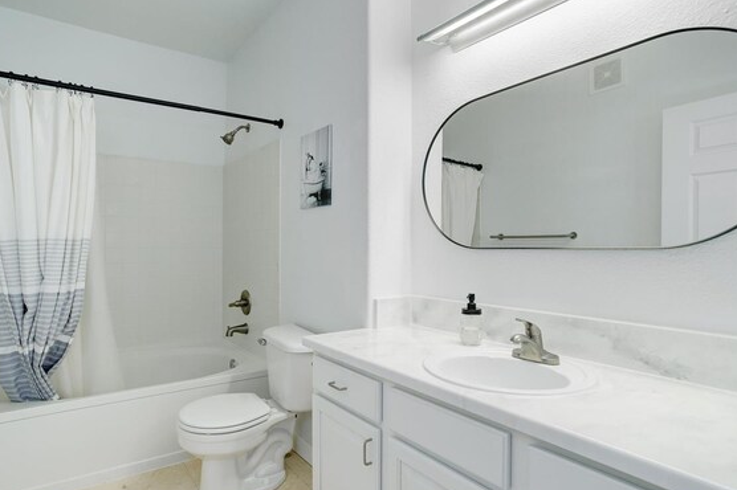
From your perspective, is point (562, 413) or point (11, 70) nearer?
point (562, 413)

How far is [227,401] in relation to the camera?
1983 mm

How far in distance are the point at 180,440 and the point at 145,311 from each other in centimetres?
154

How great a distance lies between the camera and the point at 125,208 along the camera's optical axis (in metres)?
2.95

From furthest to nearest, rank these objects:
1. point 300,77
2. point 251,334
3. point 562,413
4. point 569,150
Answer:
point 251,334
point 300,77
point 569,150
point 562,413

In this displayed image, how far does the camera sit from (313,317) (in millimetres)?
2213

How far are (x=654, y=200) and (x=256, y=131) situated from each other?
95.4 inches

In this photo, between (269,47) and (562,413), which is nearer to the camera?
(562,413)

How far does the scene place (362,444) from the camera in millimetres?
1341

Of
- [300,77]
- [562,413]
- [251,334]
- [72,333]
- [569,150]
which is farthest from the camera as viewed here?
[251,334]

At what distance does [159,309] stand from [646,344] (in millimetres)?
3040

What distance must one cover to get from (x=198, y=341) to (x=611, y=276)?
2.93 metres

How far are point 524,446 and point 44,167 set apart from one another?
7.63 ft

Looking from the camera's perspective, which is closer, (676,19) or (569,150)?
(676,19)

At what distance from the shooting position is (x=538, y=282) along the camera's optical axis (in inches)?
59.1

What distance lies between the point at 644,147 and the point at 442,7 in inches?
43.6

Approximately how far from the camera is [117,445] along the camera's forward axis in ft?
6.55

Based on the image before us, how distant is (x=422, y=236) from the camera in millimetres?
1937

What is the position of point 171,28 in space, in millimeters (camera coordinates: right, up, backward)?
(-1407, 1544, -2811)

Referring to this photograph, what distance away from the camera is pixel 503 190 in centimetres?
163

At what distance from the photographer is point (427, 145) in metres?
1.92

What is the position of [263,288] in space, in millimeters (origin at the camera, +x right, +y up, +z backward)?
(-716, -289, -2728)

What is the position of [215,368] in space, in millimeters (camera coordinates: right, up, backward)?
(-1135, -912, -2983)
